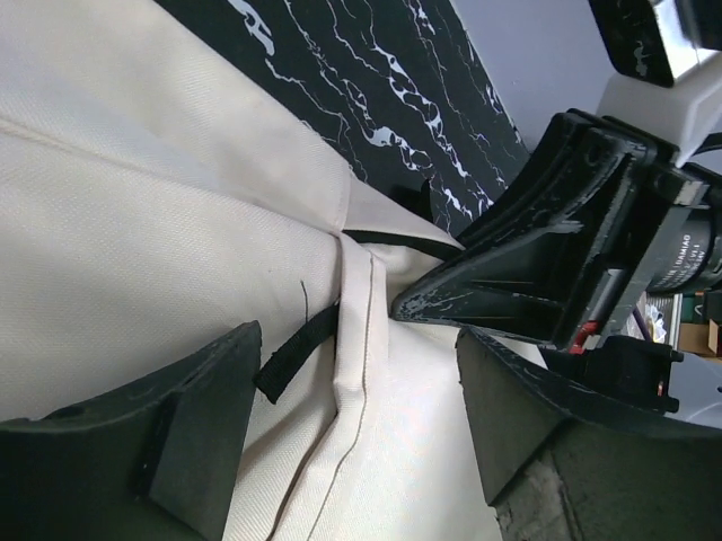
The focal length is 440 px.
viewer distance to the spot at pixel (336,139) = 301 mm
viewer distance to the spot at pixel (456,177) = 416 mm
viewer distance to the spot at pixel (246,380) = 128 mm
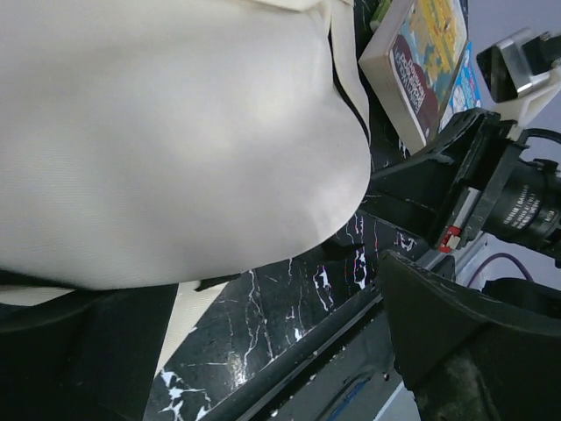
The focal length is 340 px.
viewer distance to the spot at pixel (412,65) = 347 mm
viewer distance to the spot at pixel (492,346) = 68 mm
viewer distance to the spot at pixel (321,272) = 316 mm
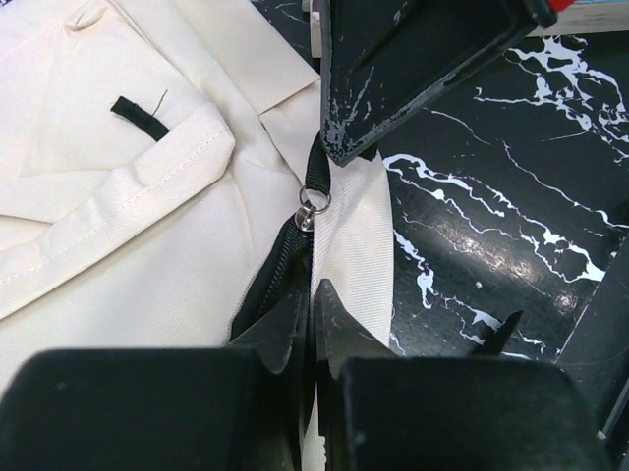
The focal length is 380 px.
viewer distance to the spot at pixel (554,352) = 204 mm
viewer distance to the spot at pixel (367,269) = 177 mm
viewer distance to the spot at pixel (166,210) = 217 mm
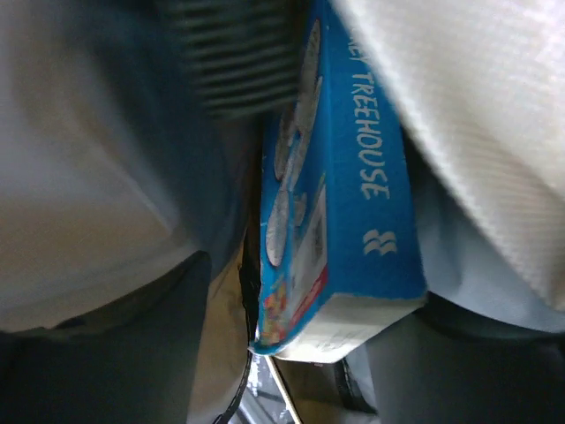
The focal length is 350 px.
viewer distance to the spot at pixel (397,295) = 75 mm
